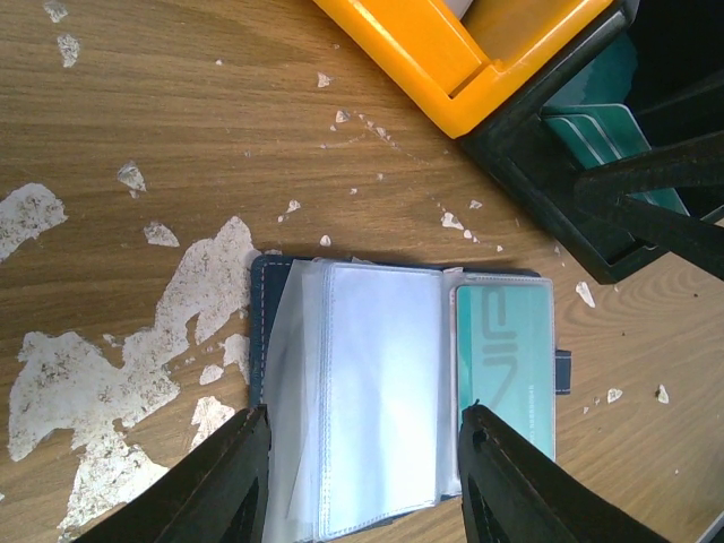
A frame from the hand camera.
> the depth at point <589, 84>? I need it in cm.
About 24.3 cm.
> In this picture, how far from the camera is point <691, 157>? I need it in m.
About 0.135 m.
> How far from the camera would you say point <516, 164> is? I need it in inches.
About 7.6 in.
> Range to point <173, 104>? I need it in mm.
About 142 mm.
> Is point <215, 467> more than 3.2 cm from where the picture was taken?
Yes.
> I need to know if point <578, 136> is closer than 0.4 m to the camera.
Yes.
